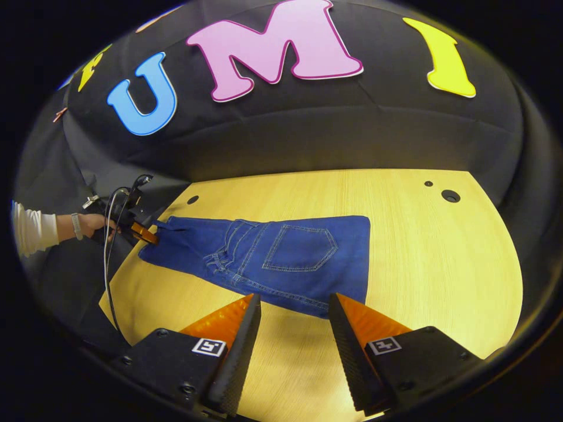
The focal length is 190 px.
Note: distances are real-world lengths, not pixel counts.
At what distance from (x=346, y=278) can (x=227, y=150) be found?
54.4 centimetres

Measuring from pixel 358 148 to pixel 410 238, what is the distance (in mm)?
307

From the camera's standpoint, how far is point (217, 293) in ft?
1.074

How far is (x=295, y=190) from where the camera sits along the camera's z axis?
0.547 metres

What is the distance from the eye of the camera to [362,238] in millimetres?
342

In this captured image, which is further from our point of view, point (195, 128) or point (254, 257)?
point (195, 128)

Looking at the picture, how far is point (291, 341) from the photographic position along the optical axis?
0.219 meters

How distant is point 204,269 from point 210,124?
1.517 feet

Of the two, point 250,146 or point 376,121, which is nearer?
point 376,121

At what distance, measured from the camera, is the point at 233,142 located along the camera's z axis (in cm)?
54.0

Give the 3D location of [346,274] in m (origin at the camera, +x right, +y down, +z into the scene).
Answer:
(0.112, 0.123, 0.292)

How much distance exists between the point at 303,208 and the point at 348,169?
0.219 meters

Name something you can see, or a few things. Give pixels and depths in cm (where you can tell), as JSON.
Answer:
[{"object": "cable", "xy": [106, 264]}, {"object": "back pocket", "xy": [298, 249], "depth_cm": 35.8}, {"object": "wooden table", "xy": [428, 269], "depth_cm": 24.3}]

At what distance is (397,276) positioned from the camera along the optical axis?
0.850 feet

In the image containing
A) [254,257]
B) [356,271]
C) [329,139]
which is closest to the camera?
[356,271]

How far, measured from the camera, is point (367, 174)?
51.6 cm

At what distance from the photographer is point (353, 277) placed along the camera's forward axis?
0.283 metres

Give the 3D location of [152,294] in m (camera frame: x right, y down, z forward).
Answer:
(-0.335, 0.239, 0.353)
